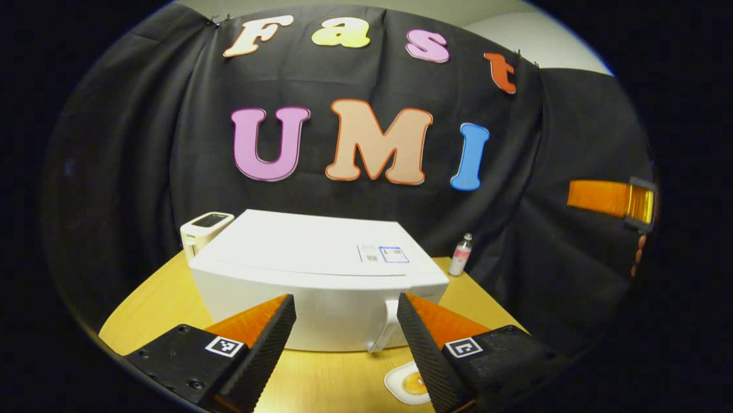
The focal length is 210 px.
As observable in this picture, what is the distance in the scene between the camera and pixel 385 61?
581 mm

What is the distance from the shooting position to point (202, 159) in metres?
0.592

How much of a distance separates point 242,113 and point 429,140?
68.3cm

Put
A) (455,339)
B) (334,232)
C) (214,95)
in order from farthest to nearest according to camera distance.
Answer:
(214,95)
(334,232)
(455,339)

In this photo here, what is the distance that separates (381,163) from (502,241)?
0.686 meters

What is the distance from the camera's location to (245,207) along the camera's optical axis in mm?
689

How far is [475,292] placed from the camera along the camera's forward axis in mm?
592

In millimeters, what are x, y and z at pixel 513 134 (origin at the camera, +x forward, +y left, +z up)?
(631, -596, 320)

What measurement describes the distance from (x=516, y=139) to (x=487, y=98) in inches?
8.41

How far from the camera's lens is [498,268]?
817mm

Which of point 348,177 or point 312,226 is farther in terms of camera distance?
point 348,177

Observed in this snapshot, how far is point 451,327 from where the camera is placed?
9.2 cm

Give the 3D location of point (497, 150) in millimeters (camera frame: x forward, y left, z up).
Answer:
(666, -517, 244)

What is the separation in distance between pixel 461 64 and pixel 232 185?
1.029m

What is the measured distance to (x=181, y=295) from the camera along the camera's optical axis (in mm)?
329

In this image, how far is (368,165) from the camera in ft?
2.173

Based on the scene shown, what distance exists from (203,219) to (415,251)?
0.637m

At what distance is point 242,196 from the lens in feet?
2.225

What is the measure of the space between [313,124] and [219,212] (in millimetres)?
523

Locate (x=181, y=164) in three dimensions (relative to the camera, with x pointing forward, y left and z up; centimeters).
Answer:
(55.3, 70.9, 18.9)

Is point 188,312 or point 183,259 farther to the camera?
point 183,259

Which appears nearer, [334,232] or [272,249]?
[272,249]

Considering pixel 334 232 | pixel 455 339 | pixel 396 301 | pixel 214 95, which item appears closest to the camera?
pixel 455 339
